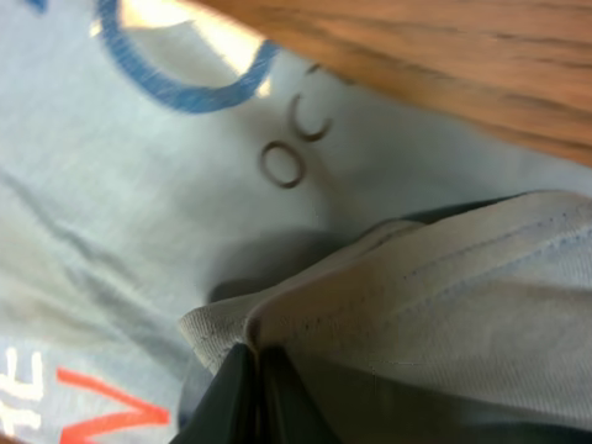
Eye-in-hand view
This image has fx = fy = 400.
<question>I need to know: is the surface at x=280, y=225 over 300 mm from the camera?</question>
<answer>No.</answer>
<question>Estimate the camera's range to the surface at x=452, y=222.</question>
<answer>It's roughly 121 mm from the lens.</answer>
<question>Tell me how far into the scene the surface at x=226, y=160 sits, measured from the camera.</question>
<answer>Roughly 122 mm.</answer>
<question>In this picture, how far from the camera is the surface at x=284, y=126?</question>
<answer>Somewhere near 123 mm.</answer>
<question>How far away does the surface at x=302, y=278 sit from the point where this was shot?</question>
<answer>Approximately 122 mm.</answer>
